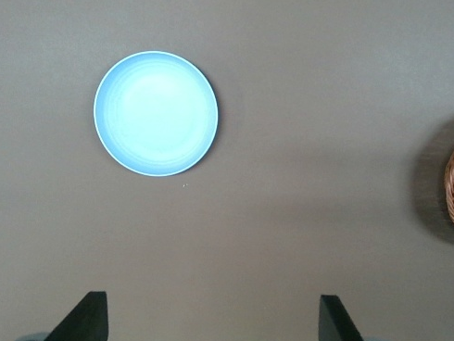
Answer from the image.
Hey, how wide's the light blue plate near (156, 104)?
about 7.9 inches

